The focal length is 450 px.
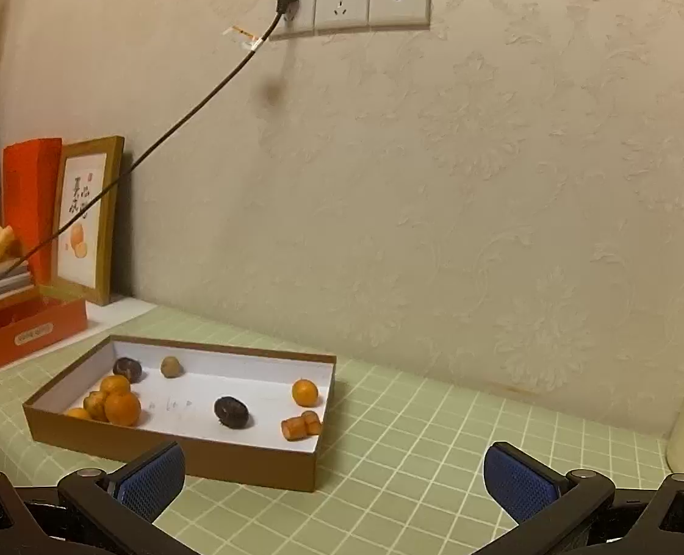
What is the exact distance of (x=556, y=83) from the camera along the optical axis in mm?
499

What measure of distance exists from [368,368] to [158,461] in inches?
21.97

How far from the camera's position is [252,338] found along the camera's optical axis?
28.26 inches

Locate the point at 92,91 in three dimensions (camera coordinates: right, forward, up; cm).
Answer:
(-57.5, 89.8, 45.7)

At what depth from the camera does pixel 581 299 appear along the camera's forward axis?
0.535m

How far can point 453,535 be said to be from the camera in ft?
1.113

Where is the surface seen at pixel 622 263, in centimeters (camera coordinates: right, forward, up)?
(35.3, 50.2, 2.8)

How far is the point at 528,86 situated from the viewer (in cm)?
51.7

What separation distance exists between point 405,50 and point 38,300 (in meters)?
0.803

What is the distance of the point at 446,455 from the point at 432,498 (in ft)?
0.243

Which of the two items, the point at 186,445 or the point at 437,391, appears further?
the point at 437,391

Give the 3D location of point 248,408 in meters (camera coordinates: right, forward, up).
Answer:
(-0.113, 0.524, -0.155)

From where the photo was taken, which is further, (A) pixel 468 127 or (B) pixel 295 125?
(B) pixel 295 125

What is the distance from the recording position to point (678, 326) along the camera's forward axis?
472mm

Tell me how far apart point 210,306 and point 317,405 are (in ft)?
1.229

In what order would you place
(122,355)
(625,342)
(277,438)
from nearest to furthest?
(277,438)
(625,342)
(122,355)

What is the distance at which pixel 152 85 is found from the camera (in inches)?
31.59

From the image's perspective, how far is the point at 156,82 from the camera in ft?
2.615

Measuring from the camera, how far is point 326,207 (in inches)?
26.90

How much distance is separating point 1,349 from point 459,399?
687mm

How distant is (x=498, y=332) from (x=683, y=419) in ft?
0.919

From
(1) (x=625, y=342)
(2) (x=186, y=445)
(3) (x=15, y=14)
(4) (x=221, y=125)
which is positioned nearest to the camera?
(2) (x=186, y=445)
